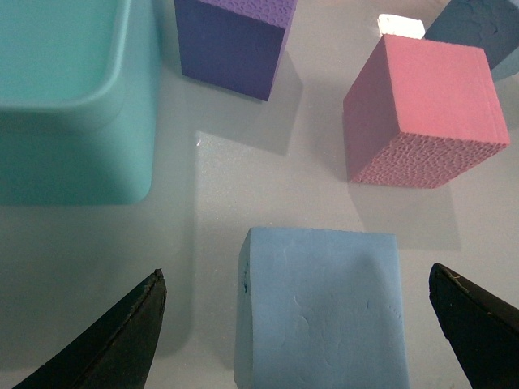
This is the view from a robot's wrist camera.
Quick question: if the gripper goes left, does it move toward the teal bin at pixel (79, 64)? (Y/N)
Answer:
Y.
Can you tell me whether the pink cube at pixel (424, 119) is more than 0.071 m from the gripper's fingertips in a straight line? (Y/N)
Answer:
Y.
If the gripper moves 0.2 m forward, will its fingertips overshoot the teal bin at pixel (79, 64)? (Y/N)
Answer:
Y.
